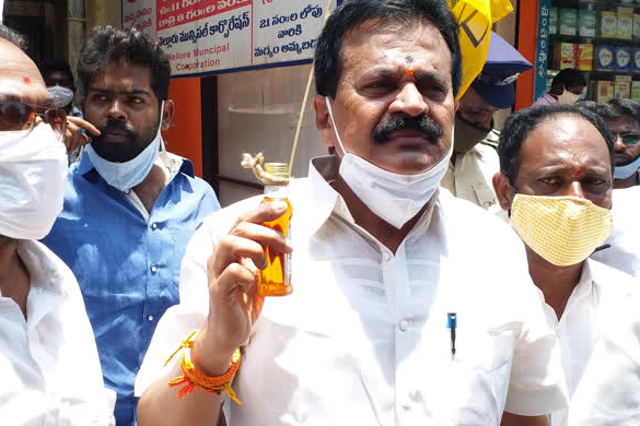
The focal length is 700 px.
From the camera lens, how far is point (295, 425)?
1.42m

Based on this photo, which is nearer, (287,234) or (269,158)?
(287,234)

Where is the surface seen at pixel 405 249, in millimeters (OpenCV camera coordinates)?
(197, 85, 1602)

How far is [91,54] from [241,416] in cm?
196

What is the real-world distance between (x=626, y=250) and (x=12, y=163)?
2484 mm

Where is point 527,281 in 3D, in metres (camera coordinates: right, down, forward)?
(0.50, 0.17, 1.68)

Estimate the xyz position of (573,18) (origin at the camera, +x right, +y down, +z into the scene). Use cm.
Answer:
(292, -224, 799)

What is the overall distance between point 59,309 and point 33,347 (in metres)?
0.17

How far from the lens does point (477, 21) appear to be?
2738 millimetres

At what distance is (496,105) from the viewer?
3816mm

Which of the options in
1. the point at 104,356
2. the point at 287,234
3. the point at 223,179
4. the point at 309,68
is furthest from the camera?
the point at 223,179

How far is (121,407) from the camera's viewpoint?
8.33ft

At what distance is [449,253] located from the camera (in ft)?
5.34

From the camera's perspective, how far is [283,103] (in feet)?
14.3

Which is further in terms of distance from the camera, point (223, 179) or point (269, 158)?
point (223, 179)

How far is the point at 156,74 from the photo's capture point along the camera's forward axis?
302 centimetres

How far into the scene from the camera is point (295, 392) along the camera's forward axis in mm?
1430

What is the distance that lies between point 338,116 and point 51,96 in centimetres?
74

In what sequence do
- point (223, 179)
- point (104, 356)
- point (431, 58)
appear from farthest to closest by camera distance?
point (223, 179), point (104, 356), point (431, 58)

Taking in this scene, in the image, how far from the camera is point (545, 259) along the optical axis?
2.37 m

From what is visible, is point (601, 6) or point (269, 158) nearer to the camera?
point (269, 158)

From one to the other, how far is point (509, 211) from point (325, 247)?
4.07 ft

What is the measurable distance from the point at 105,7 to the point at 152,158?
4.64 metres
